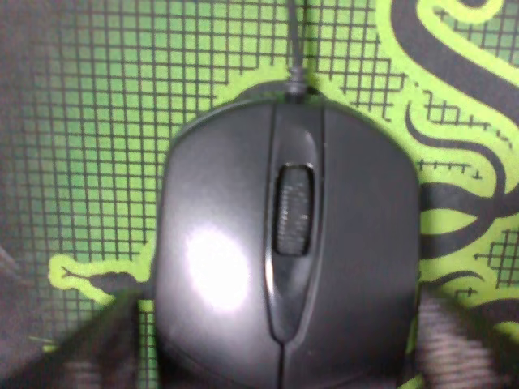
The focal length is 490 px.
[request] Distance from the end of the fingers to the mouse at column 284, row 259, please.
[reply] Approximately 2.5 cm.
